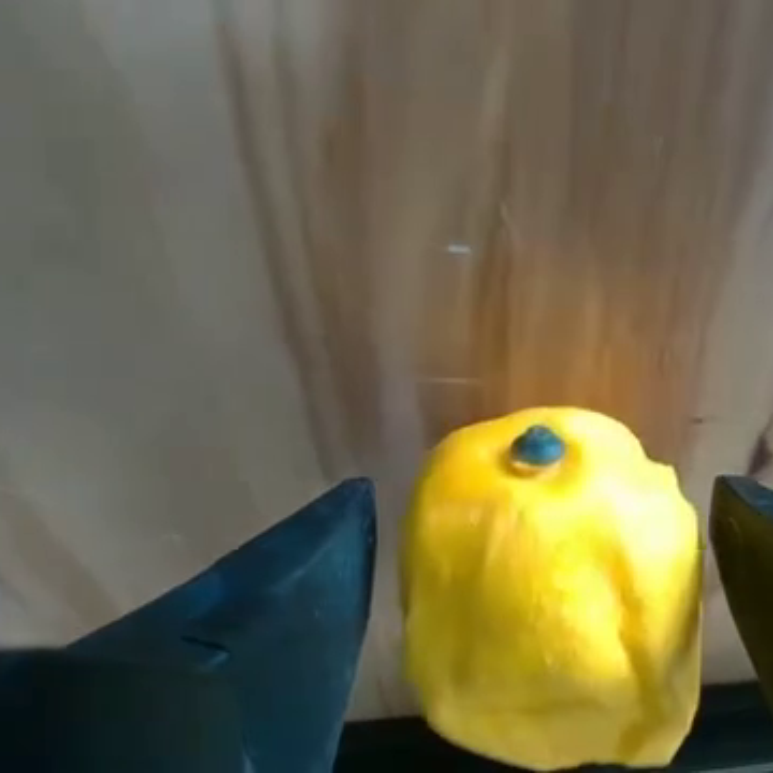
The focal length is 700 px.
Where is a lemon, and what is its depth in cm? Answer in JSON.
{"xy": [552, 546], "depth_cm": 8.7}
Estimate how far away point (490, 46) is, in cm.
7.8
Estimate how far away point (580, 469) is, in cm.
9.0
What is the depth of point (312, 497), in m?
0.122
